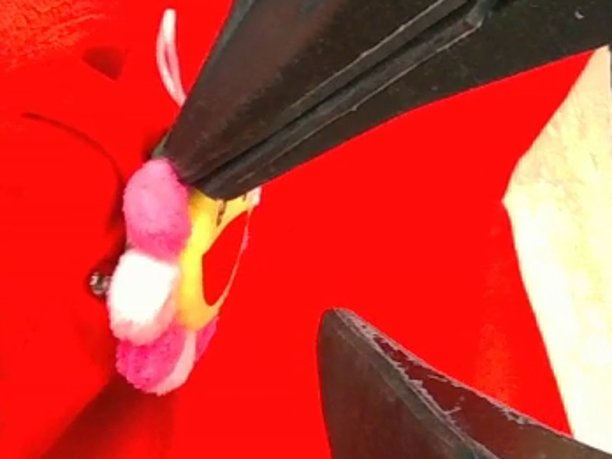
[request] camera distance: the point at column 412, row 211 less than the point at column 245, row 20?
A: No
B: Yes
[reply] A
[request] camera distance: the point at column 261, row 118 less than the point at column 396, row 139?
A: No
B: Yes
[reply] B
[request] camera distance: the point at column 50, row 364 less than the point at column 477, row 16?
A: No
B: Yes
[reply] A
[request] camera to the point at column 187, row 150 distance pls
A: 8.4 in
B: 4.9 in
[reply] B
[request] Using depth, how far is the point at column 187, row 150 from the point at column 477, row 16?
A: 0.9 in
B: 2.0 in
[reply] B
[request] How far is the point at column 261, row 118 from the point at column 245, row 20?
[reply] 0.7 in
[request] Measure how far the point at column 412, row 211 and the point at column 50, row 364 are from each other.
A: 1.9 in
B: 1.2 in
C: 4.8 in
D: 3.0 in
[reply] C
